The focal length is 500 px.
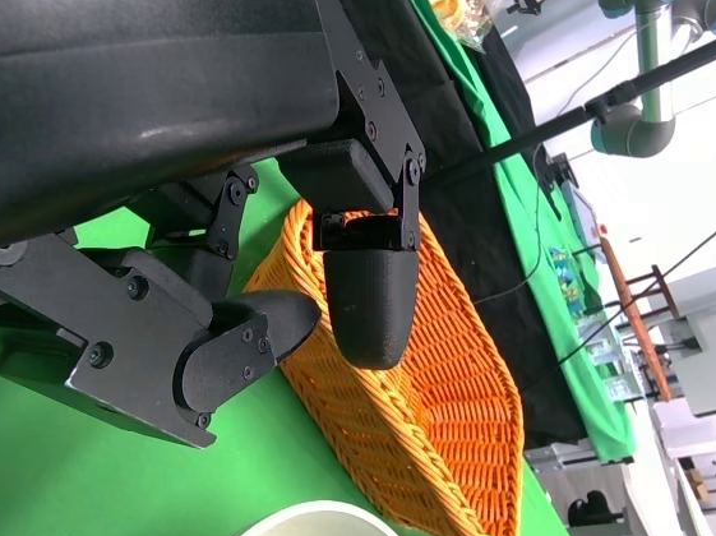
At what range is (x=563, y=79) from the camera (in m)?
1.678

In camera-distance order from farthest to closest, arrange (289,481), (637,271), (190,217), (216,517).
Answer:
(637,271) → (289,481) → (216,517) → (190,217)

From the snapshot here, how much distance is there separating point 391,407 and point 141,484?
0.135m

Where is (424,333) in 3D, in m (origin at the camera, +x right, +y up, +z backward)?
(0.062, -0.062, -0.472)

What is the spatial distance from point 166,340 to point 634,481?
131.6 centimetres

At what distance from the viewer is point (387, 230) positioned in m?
0.133

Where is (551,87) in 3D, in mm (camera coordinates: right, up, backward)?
(658, 613, -1697)

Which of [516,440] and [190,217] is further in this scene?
[516,440]

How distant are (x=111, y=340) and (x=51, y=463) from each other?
176mm

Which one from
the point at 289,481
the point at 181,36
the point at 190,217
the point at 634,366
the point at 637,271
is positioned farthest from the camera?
the point at 637,271

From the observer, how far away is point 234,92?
6.7 cm

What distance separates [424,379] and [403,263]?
1.193ft

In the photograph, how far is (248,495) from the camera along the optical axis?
0.944 ft

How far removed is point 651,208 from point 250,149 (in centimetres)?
207.6

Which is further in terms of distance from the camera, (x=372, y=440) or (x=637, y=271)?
(x=637, y=271)

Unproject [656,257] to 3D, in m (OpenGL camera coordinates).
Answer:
(1.123, 0.041, -1.885)

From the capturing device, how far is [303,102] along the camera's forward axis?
0.259ft

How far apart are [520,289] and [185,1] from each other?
88.4 cm

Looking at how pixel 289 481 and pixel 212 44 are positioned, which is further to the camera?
pixel 289 481

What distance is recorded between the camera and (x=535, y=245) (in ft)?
2.873

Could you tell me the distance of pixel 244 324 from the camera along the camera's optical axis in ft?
0.342

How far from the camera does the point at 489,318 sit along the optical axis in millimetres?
932

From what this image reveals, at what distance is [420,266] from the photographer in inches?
17.91
